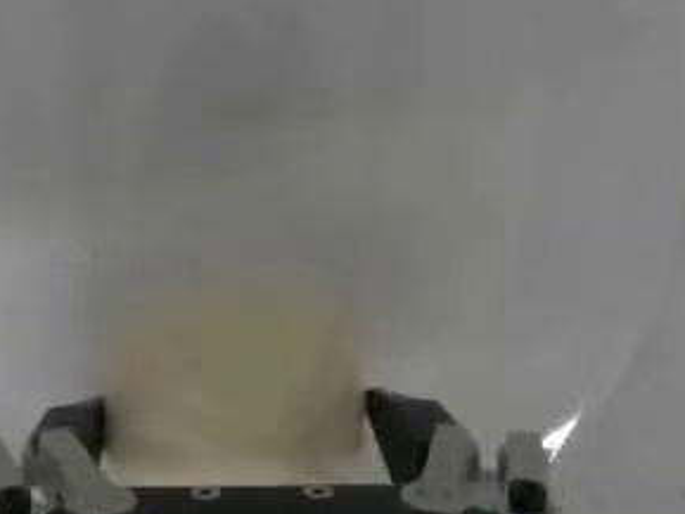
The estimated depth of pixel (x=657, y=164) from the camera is 11.7 inches.
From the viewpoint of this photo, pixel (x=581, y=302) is 11.5 inches away.
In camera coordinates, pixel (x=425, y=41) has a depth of 9.9 inches.
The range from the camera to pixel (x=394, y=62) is 9.8 inches.
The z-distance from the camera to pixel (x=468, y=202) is 10.5 inches.
